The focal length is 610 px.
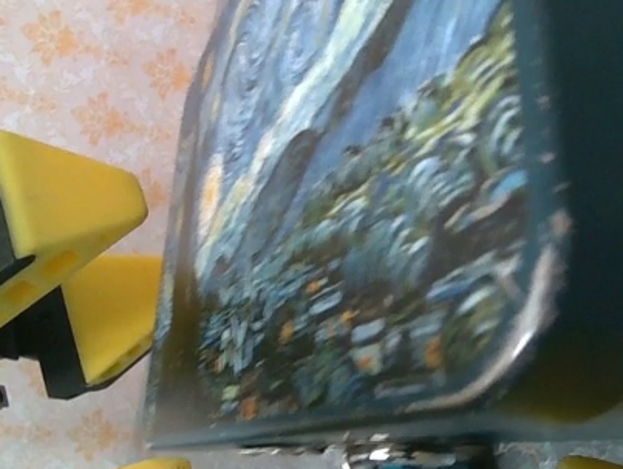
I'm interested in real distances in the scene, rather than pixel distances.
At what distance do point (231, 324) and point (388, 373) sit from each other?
0.059 m

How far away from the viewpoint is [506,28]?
53mm

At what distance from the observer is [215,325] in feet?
0.412

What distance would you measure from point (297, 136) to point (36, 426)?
0.695 m

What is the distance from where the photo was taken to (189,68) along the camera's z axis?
736 mm

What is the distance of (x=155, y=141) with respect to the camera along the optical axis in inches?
28.56

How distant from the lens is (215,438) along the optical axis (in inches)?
4.47

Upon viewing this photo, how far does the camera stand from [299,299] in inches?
3.37

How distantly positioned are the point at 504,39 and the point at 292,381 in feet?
0.169

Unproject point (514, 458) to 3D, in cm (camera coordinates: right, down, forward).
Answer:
(4.9, 5.5, 14.1)

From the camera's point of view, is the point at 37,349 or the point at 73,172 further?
the point at 37,349

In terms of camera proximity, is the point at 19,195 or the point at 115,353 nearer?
the point at 19,195

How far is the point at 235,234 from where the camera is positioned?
0.124m

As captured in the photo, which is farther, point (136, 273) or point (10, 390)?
point (10, 390)

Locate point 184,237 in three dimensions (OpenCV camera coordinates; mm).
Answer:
(-35, 1, 174)

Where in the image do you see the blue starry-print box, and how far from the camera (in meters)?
(381, 155), 0.071 meters

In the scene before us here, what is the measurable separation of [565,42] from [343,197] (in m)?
0.036

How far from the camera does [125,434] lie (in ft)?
2.354
